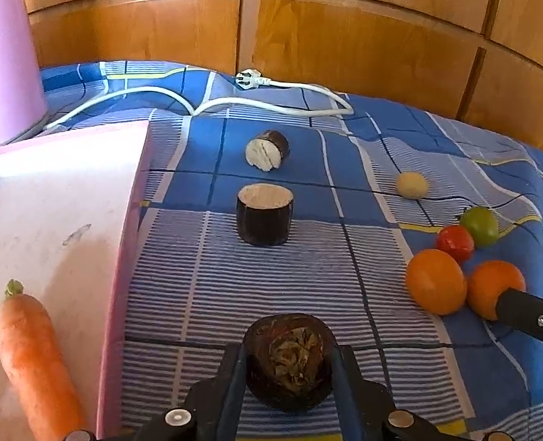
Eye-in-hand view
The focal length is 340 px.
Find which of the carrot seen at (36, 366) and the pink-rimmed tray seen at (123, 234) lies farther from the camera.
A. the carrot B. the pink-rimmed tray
B
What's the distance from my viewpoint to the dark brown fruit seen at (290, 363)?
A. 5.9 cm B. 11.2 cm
B
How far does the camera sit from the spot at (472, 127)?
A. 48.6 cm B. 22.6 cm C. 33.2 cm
A
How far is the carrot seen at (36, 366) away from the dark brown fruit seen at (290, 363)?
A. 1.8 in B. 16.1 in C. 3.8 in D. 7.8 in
C
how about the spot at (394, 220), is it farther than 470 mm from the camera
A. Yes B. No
B
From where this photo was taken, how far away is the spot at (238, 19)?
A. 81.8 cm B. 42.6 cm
B
